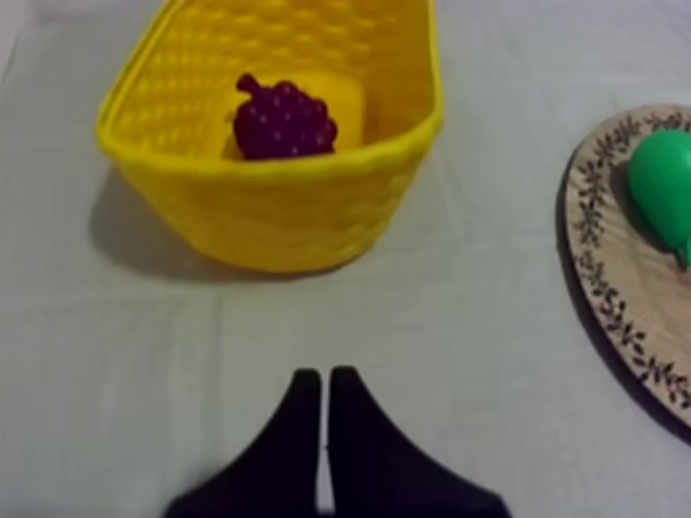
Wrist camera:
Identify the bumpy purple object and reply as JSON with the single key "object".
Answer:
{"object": "bunch of grapes"}
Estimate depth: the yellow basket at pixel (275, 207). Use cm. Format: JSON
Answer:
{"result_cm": 26.8}
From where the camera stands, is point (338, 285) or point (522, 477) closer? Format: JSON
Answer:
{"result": "point (522, 477)"}
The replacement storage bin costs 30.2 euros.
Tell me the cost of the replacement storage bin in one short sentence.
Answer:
The replacement storage bin costs 30.2 euros.
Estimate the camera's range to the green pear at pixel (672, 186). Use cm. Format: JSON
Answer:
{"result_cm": 31.6}
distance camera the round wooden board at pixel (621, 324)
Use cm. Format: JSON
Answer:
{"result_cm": 30.4}
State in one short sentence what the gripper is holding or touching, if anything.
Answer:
The gripper isn't holding or touching anything.
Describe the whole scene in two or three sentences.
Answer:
A yellow basket holding a purple toy bunch of grapes sits on a pale, creased surface. To the right, partly out of view, is a round tan board with a dark leafy border and a smooth green object on it. The dark fingers of a gripper reach in from the bottom edge.
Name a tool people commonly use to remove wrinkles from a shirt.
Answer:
A clothes iron
